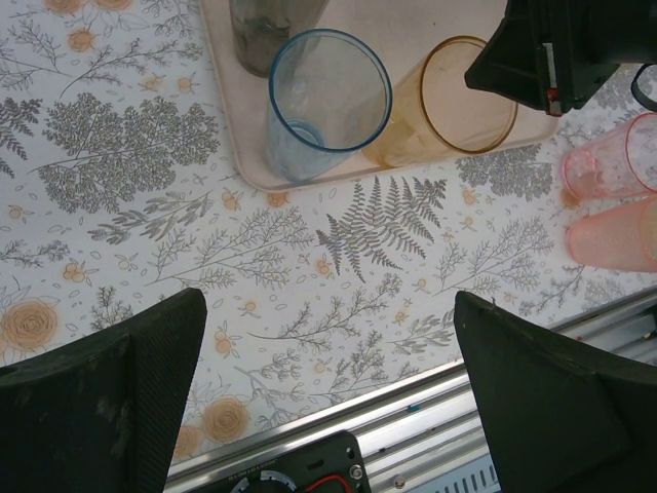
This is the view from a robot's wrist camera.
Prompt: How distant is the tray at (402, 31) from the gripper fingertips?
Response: My estimate: 392 mm.

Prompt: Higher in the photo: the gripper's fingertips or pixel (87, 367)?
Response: In the photo, the gripper's fingertips appear higher than pixel (87, 367).

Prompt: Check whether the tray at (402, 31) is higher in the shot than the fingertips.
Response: Yes.

